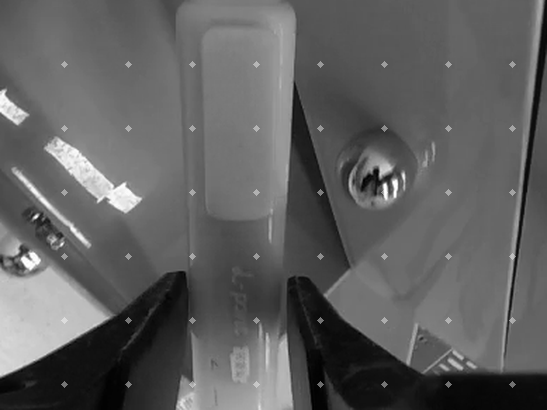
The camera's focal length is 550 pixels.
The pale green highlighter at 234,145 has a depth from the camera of 12 cm.
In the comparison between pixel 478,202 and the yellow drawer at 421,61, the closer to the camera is the yellow drawer at 421,61.
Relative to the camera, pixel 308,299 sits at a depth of 12 cm.
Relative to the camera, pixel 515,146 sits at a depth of 13 cm.
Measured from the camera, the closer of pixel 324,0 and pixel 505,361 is pixel 324,0.
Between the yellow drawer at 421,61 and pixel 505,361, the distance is 13 cm.
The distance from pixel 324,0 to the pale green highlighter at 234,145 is 5 cm.
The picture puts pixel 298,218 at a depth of 27 cm.
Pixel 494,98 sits 12 cm from the camera.
